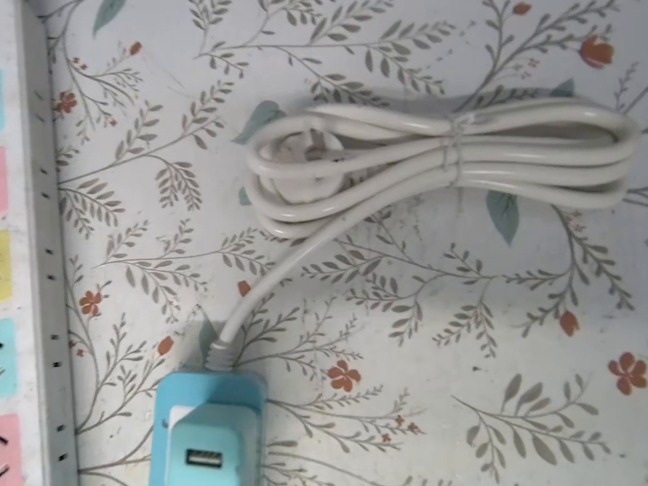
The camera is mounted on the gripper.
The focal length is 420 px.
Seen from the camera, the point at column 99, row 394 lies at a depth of 19.8 centimeters.
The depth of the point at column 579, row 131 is 23.4 centimeters.
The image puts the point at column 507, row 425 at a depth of 21.5 centimeters.
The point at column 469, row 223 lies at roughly 23.4 centimeters from the camera.
